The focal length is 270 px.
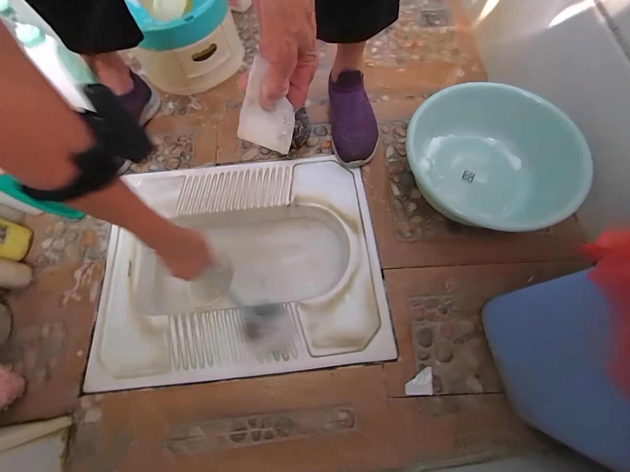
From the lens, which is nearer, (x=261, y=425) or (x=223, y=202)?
(x=261, y=425)

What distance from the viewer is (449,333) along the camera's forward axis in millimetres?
447

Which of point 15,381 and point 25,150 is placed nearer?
point 25,150

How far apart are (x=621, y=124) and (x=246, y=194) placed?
0.664 m

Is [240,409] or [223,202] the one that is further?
[223,202]

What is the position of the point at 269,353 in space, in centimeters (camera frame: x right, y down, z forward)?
(-7.6, 19.7, 44.9)

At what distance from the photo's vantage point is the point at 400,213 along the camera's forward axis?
0.533 m

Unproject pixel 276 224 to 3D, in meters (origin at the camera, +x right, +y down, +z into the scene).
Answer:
(-0.093, -0.028, 0.653)

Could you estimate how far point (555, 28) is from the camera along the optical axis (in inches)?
21.42

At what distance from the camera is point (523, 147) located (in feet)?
1.814

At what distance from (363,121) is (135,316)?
1.884 ft

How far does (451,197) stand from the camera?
54.2 centimetres

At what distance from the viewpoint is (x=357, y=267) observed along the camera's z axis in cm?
50.0

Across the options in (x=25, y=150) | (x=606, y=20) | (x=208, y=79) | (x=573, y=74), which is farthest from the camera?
(x=208, y=79)

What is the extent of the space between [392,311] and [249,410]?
28.0cm

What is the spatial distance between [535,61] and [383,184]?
1.466 ft

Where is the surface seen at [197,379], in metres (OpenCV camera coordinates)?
(-0.192, 0.234, 0.438)

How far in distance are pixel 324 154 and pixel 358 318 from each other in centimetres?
35.0

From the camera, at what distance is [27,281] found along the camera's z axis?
0.500m

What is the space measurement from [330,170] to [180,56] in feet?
1.626

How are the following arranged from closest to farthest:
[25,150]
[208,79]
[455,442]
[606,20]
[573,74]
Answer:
1. [25,150]
2. [455,442]
3. [606,20]
4. [573,74]
5. [208,79]

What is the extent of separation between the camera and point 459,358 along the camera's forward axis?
0.438 meters

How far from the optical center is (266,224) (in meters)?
0.657
